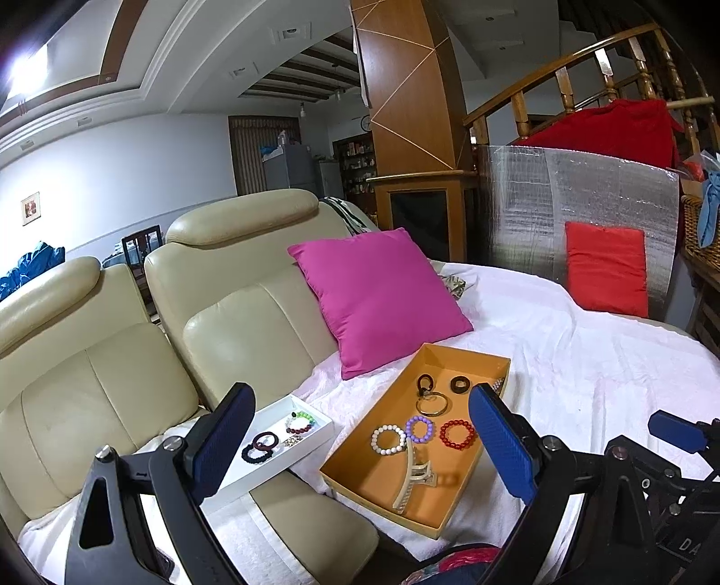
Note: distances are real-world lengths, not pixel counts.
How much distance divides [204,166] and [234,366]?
4.087 metres

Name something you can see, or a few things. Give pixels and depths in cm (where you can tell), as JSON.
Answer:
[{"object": "white sheet", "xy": [585, 351], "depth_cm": 53.4}, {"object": "red bead bracelet", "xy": [457, 434]}, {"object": "pink cushion", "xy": [378, 297], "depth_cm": 64.7}, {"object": "black hair tie", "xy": [425, 382]}, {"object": "purple bead bracelet", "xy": [420, 428]}, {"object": "white bead bracelet", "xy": [388, 439]}]

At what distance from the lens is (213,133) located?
3.221m

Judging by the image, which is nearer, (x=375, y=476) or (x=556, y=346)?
(x=375, y=476)

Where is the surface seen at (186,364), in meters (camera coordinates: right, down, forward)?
(-0.451, 0.145, 0.614)

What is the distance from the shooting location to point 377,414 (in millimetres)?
473

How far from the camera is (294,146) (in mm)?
3835

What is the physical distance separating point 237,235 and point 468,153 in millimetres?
1042

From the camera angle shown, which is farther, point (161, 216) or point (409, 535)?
point (161, 216)

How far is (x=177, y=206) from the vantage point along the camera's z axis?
3129mm

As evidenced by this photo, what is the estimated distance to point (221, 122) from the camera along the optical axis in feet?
10.720

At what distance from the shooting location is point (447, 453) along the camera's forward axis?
0.398m

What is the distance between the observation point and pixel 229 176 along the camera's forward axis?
366.1cm

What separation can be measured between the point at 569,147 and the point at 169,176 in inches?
170.36

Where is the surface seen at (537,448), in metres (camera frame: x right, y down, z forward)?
(0.057, 0.045, 0.067)

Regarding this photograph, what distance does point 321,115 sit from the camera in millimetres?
4809

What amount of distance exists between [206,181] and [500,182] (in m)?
3.995

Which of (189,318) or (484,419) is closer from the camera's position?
(484,419)
